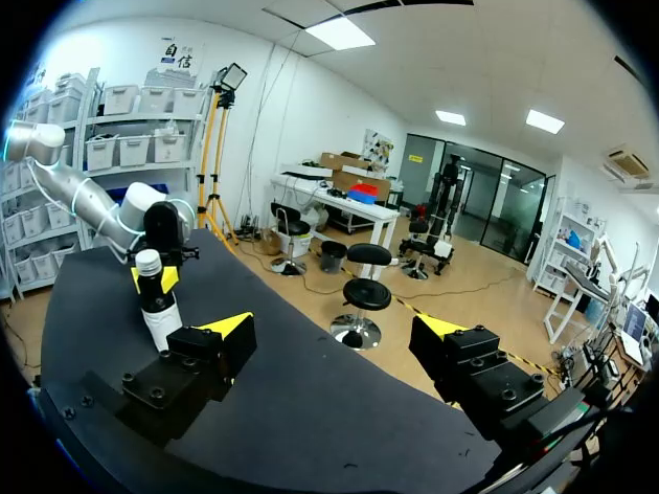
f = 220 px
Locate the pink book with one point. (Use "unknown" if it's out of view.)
unknown
What's the camera depth reading for the bottle? Reply in plain English. (Use "unknown" if it's out of view.)
Roughly 0.23 metres.
